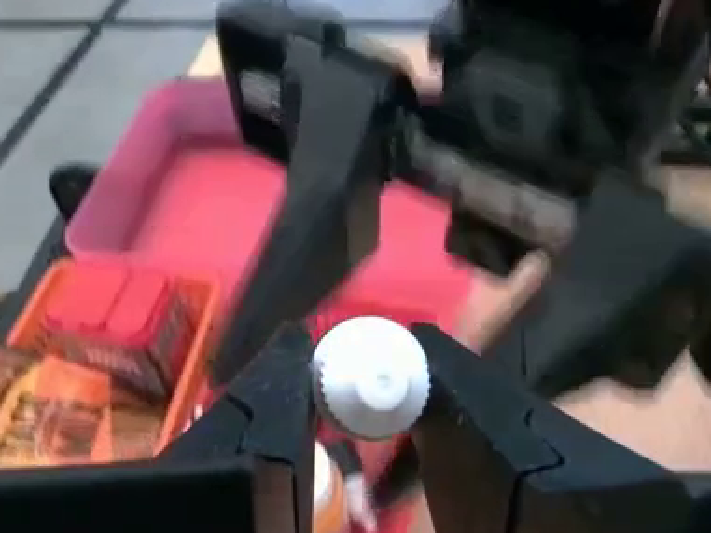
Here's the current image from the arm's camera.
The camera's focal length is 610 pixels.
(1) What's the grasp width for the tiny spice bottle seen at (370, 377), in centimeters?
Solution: 1.7cm
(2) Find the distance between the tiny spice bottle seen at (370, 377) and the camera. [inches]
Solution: 3.2in
